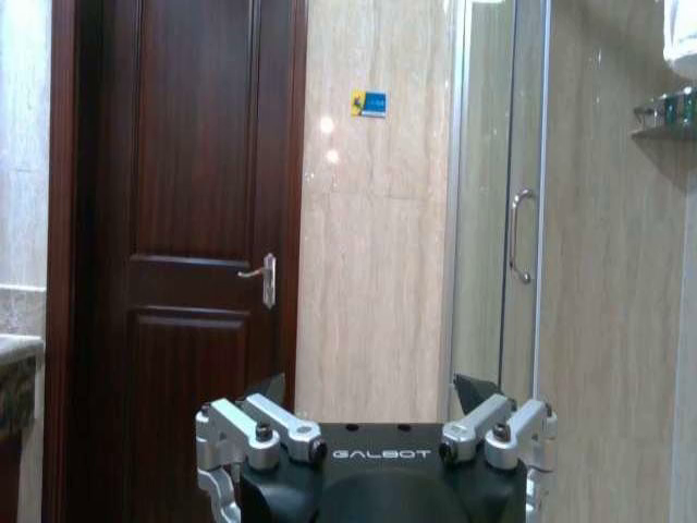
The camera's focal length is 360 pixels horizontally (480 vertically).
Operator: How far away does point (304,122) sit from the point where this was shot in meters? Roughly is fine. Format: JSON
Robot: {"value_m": 1.2}
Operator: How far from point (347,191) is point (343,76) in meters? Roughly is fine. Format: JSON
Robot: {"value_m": 0.3}
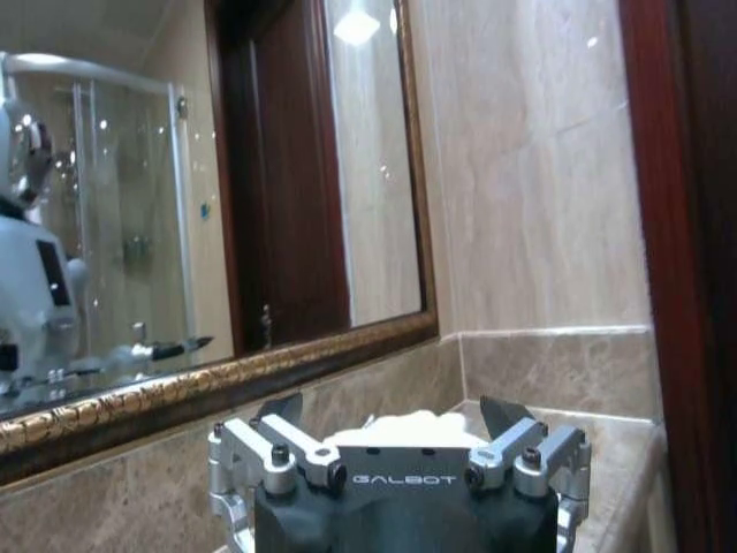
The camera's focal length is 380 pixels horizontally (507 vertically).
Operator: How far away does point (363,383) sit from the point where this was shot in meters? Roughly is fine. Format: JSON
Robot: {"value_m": 0.6}
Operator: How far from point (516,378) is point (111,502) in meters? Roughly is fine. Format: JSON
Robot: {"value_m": 0.7}
